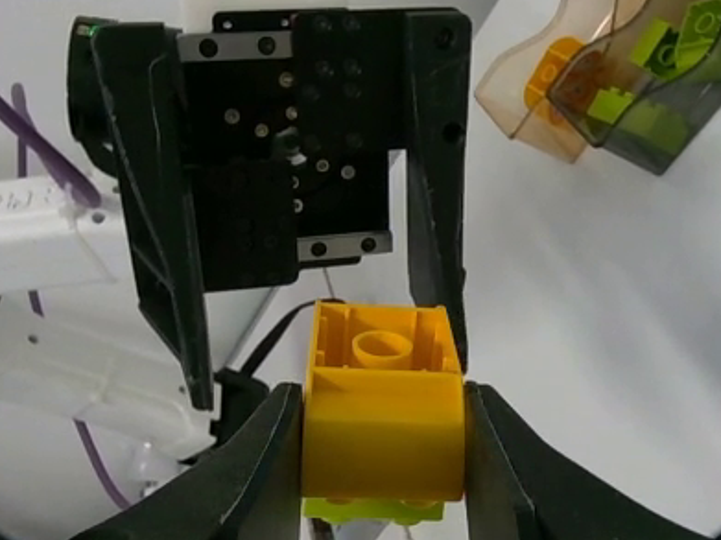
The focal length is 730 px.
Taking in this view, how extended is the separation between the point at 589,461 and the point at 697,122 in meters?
0.229

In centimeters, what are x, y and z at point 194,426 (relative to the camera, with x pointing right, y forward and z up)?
(-13.1, 58.1, -12.5)

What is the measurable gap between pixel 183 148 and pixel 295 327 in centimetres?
61.8

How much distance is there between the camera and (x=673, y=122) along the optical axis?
0.451 metres

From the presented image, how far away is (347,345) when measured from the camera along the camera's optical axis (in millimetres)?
166

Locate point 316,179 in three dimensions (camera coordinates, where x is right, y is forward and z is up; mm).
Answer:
(-17, 285, 35)

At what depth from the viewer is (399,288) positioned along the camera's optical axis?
714 mm

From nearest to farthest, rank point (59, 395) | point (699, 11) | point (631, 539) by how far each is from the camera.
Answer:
point (631, 539)
point (699, 11)
point (59, 395)

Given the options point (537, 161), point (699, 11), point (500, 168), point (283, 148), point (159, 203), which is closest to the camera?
point (159, 203)

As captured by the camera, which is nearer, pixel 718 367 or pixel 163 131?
pixel 163 131

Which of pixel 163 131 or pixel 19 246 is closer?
pixel 163 131

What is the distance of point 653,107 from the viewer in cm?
44.2

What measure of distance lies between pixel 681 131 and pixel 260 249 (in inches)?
12.26

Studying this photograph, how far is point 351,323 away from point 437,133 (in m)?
0.098

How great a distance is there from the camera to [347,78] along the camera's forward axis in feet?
0.852

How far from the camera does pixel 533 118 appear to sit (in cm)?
51.9

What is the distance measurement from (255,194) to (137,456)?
0.824 m

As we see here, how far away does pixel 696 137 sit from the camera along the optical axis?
45.9 cm

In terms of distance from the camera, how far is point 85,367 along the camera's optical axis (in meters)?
0.524

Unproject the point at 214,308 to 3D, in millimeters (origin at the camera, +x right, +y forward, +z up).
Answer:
(-201, 1020, -54)

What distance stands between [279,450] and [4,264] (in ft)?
1.129

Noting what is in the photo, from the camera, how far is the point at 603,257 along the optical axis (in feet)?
1.633

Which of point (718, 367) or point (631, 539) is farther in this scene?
point (718, 367)
